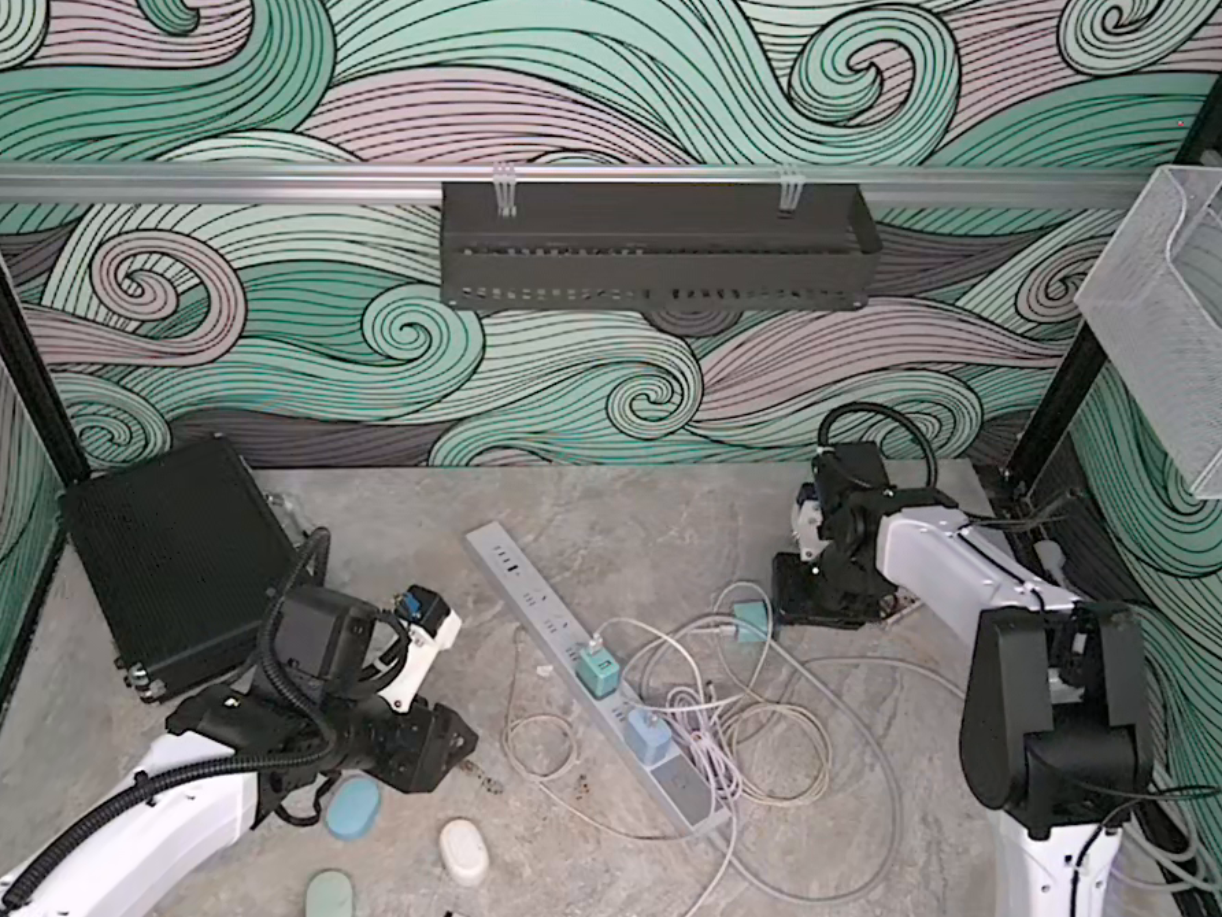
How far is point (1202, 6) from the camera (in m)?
0.86
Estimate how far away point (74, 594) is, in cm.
111.3
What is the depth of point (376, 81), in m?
0.92
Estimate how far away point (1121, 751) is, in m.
0.60
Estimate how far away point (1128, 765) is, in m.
0.60
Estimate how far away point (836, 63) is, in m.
0.90
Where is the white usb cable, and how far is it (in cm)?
(634, 834), 93.3 cm
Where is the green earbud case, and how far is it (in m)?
(332, 897), 0.875 m
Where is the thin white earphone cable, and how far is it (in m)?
(504, 721), 1.007 m
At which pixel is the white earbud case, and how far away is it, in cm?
(465, 849), 90.2 cm
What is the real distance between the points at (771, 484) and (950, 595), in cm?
54.7
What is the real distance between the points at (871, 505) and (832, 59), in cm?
42.0
